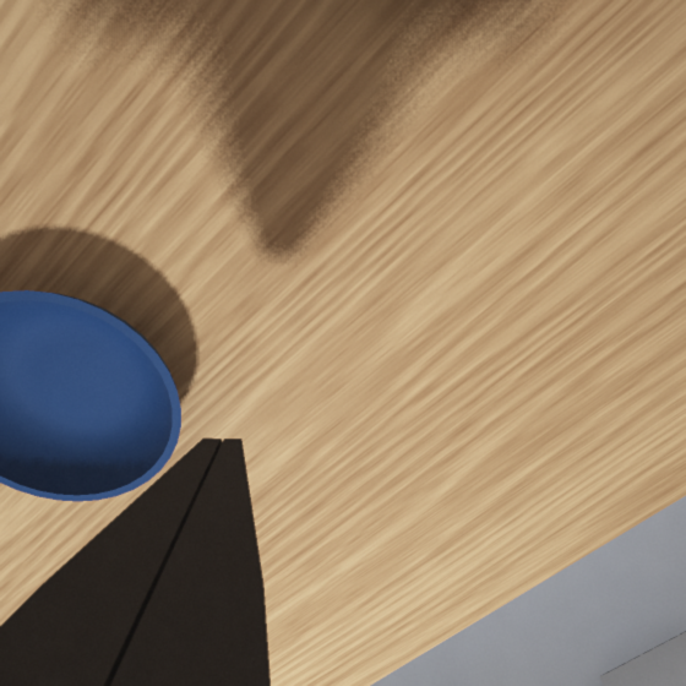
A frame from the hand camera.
<question>how much do i slide the jaws over and up or down so they're lined up on the surface at (346, 605)
Reply in plain English.</question>
<answer>Approximately 3.1 centimetres right and 14.7 centimetres down.</answer>
<question>In gripper-forward terms, how far away is the bowl at pixel (80, 399) from the tips? Reply in plain English.</question>
<answer>5.9 centimetres.</answer>
<question>Would the tool's pointing direction hit within 3.9 centimetres of the bowl at pixel (80, 399)?</question>
<answer>no</answer>
<question>Shift needed to aim at the surface at (33, 194), excluding any forward motion? Reply in plain English.</question>
<answer>Jog 6.9 centimetres left and 5.5 centimetres up.</answer>
<question>How far does the TCP still need to travel forward to reach the level of the surface at (33, 194)? Reply in plain English.</question>
<answer>Close to 6.4 centimetres.</answer>
